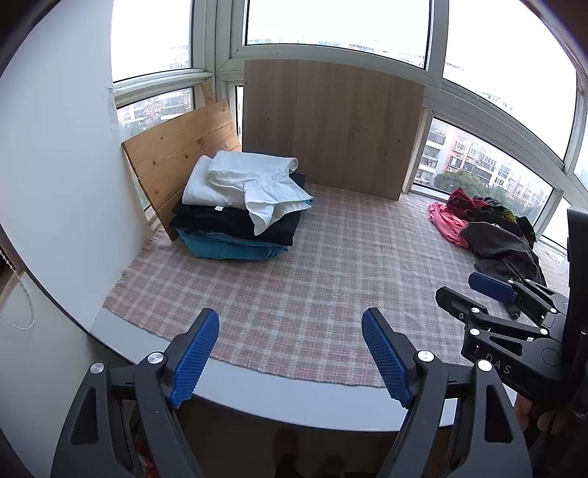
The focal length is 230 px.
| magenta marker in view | no |
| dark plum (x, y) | dark plum not found |
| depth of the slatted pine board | 17.2in |
